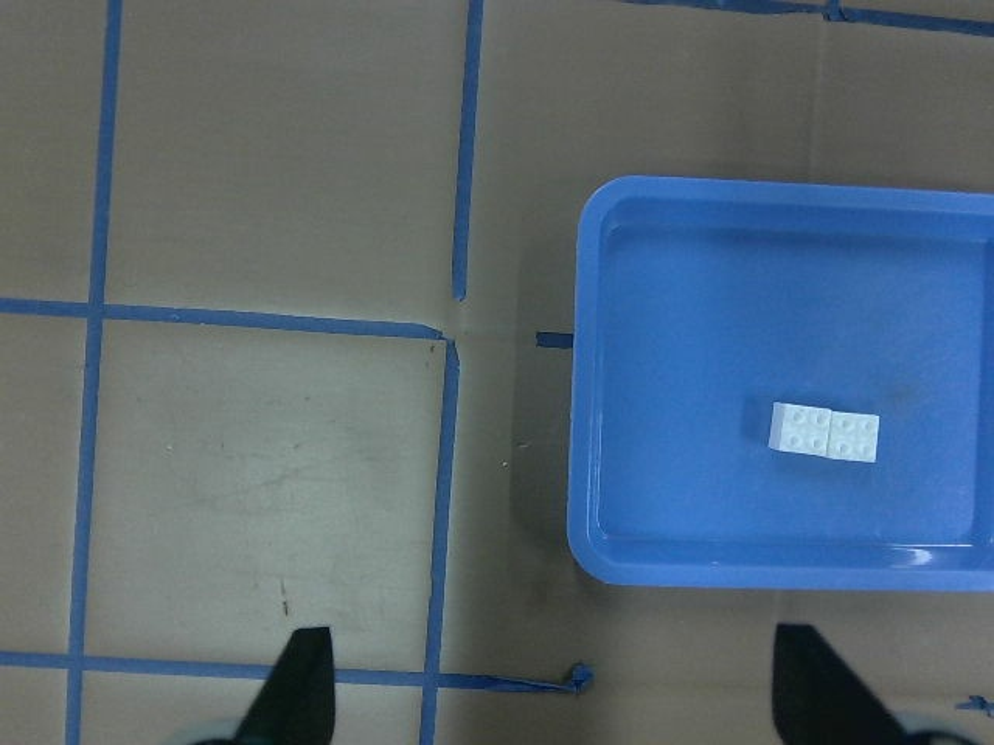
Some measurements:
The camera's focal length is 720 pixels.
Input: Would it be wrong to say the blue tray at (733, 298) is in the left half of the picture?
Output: yes
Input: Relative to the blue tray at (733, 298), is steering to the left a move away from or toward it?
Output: away from
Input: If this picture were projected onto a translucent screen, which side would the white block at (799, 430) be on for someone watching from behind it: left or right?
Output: left
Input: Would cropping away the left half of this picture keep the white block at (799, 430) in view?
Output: yes
